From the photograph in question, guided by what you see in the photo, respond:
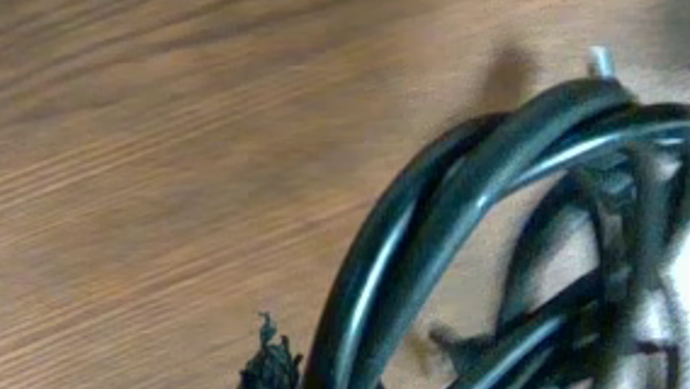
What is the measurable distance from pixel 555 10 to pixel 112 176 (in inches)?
6.67

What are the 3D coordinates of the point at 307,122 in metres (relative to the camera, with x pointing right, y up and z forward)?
(-0.013, 0.025, 0.273)

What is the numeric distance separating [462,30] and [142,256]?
0.450 feet

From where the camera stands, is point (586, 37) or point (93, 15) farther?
point (586, 37)

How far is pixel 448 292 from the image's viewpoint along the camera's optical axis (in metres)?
0.281

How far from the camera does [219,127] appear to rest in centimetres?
26.7

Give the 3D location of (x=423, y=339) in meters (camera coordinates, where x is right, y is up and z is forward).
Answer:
(0.027, -0.049, 0.280)

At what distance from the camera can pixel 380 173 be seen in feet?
0.911

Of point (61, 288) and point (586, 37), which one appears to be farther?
point (586, 37)

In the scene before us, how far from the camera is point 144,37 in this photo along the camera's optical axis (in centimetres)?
26.2

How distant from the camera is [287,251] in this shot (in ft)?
0.891

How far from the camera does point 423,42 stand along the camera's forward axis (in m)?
0.281

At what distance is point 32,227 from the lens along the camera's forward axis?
10.08 inches

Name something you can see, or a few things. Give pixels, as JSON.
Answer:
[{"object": "cables", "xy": [404, 232]}]

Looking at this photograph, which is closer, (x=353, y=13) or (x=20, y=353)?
(x=20, y=353)

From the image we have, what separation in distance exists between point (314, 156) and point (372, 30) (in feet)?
0.163

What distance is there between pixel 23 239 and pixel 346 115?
115mm

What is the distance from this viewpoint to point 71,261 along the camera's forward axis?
0.848 ft
